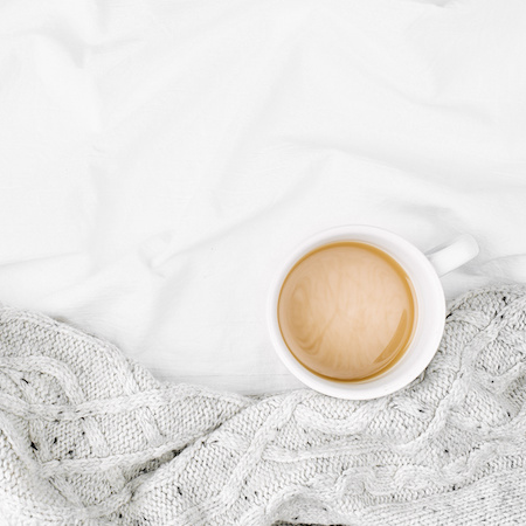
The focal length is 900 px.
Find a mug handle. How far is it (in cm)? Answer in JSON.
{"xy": [452, 254], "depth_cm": 47.8}
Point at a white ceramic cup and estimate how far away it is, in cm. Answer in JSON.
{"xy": [422, 295], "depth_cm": 49.2}
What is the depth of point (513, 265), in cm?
53.2
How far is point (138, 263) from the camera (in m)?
0.51
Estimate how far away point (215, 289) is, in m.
0.52
